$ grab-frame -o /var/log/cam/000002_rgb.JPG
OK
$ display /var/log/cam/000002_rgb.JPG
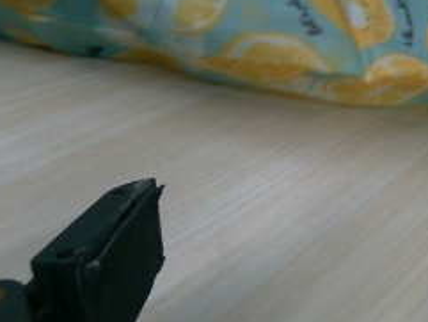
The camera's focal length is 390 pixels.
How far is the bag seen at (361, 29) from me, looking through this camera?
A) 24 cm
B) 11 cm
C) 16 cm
C) 16 cm
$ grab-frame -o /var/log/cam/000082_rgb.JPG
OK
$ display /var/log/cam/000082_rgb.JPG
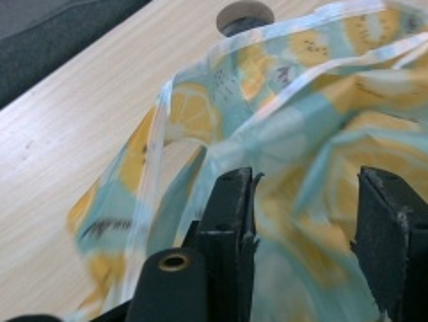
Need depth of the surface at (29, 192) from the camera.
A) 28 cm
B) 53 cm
A) 28 cm
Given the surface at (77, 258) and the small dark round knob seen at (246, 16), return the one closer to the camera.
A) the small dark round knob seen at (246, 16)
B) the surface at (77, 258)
B) the surface at (77, 258)
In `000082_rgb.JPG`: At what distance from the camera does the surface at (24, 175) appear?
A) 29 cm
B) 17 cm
A) 29 cm
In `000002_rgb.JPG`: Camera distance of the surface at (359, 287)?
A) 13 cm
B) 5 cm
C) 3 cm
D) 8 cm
A) 13 cm
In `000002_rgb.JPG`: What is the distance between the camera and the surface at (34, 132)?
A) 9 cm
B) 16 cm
B) 16 cm
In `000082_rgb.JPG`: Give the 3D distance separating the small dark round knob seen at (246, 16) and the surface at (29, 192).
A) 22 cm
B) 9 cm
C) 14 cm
A) 22 cm
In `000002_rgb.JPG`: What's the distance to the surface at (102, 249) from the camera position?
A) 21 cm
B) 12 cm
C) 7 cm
C) 7 cm
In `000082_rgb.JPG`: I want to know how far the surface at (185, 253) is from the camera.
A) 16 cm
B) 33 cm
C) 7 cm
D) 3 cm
C) 7 cm
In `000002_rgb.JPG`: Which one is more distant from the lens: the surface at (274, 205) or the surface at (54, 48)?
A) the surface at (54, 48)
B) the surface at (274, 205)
A) the surface at (54, 48)
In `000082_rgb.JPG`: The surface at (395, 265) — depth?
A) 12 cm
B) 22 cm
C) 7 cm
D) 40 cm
C) 7 cm
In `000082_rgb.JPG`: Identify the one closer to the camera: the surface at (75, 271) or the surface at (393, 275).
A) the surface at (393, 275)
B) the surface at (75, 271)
A) the surface at (393, 275)
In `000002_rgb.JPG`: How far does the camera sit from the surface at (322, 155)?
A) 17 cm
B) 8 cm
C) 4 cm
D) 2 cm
A) 17 cm
